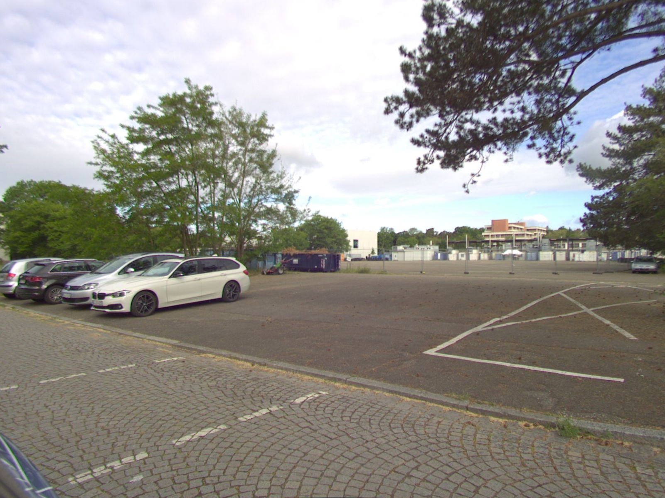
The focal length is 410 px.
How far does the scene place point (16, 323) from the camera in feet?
33.2

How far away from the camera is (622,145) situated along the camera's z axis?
137 ft

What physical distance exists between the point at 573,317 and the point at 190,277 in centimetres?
973

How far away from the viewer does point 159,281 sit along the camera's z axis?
11.1m

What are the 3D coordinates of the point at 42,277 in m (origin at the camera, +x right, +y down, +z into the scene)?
(-9.39, 0.89, 13.57)

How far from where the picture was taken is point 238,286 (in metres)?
13.2

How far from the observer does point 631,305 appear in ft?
33.7

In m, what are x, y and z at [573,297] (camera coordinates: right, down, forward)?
(7.02, 1.39, 11.99)

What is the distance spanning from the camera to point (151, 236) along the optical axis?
2025cm

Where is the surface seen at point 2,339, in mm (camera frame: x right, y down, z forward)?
(-6381, 1699, 8131)

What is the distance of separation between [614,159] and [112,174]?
46307 millimetres

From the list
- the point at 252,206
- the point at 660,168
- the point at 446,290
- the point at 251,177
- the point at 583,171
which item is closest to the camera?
the point at 446,290

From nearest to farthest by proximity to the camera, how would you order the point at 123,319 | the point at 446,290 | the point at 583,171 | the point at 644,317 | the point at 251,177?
the point at 644,317
the point at 123,319
the point at 446,290
the point at 251,177
the point at 583,171

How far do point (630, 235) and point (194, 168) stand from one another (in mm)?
38976

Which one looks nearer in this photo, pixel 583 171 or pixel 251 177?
pixel 251 177

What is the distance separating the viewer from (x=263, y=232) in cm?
2602

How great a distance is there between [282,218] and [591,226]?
37.5m

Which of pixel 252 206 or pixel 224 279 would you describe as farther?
pixel 252 206

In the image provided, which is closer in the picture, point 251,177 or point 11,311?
point 11,311

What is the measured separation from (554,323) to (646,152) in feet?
145

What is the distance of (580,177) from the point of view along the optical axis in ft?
144

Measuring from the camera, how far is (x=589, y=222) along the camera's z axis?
4137cm

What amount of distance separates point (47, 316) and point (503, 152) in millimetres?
13735
